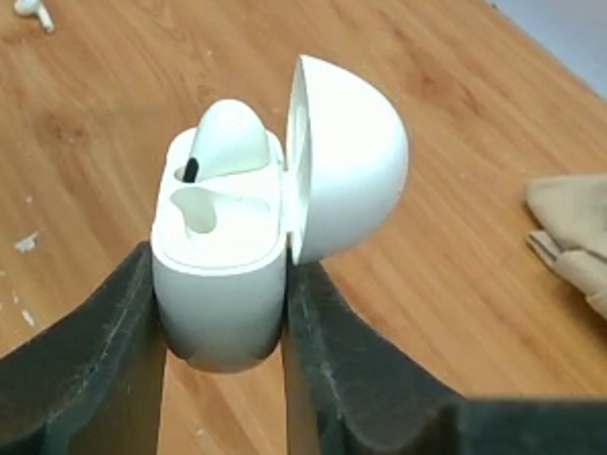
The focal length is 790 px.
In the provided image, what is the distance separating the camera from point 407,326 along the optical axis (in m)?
0.407

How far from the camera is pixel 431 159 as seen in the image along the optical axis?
0.512 meters

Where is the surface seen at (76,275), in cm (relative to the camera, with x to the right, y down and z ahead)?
(-10.4, 2.2, 36.1)

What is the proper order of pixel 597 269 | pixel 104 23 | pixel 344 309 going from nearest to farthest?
pixel 344 309, pixel 597 269, pixel 104 23

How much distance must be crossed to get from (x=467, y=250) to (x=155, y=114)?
0.646 ft

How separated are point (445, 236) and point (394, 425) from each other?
400 mm

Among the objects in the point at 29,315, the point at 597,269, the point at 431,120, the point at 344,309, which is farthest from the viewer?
the point at 431,120

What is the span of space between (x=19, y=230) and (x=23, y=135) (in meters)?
0.067

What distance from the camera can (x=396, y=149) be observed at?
0.120 meters

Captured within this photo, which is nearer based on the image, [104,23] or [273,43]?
[104,23]

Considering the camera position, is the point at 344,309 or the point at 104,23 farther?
the point at 104,23

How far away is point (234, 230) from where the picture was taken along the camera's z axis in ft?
0.391

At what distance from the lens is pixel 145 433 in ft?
0.355

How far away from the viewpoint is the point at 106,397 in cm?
8.0

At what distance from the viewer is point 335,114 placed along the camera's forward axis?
11.8 centimetres

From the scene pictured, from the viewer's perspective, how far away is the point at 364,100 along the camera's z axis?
4.82 inches

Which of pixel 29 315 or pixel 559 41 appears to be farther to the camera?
pixel 559 41

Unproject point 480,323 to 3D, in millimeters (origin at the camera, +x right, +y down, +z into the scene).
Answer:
(92, 50, 424)

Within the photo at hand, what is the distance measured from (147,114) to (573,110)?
34.3 centimetres

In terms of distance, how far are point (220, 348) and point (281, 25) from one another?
0.480m

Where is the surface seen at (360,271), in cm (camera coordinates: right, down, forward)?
(3.0, 2.2, 42.2)

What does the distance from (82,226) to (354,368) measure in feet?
1.023

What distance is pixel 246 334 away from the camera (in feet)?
0.391
